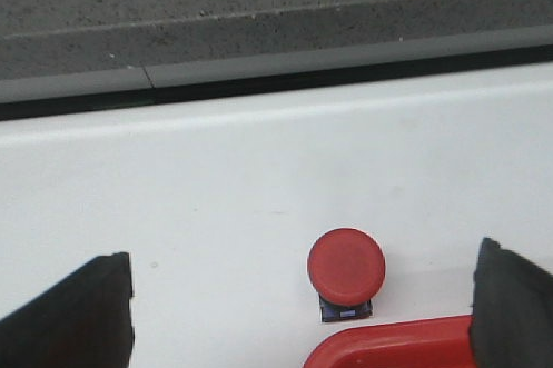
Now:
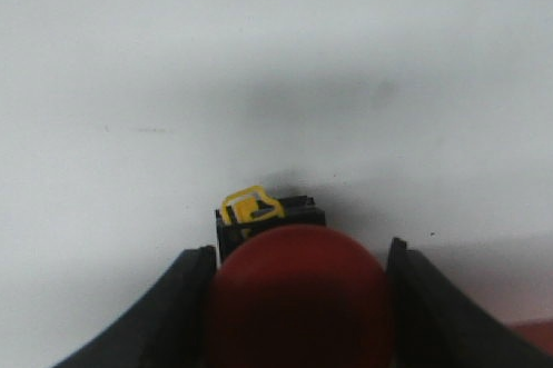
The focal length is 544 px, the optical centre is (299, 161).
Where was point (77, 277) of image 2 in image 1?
[238, 289]
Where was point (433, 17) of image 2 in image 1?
[419, 154]
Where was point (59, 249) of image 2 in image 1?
[229, 274]
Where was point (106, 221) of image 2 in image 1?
[253, 259]
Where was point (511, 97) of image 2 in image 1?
[466, 191]
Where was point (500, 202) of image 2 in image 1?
[467, 246]
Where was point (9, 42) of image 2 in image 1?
[210, 174]
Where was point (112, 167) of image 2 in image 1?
[257, 231]
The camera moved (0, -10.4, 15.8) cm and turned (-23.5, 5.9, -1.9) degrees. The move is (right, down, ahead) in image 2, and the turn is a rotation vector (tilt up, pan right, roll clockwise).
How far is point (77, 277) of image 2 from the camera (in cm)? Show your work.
Match in image 1: (238, 289)
Lens distortion: small
Without the rotation = (238, 289) rotated by (23.5, -5.9, 1.9) degrees = (180, 60)
Parallax in y = 60 - 277 = -217 px
Pixels from centre = 60 - 161 = -101 px
Depth = (focal length * move down - pixels from centre * move ahead) / parallax = (544 * (-10.4) - (-101) * 15.8) / (-217) = (-5657.6 - (-1595.8)) / (-217) = -4061.8 / (-217) = 18.7 cm
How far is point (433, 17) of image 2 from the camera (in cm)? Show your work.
Match in image 1: (419, 154)
Lens distortion: small
Without the rotation = (419, 154) rotated by (23.5, -5.9, 1.9) degrees = (373, -78)
Parallax in y = -78 - 17 = -95 px
Pixels from centre = -78 - 161 = -239 px
Depth = (focal length * move down - pixels from centre * move ahead) / parallax = (544 * (-10.4) - (-239) * 15.8) / (-95) = (-5657.6 - (-3776.2)) / (-95) = -1881.4 / (-95) = 19.8 cm
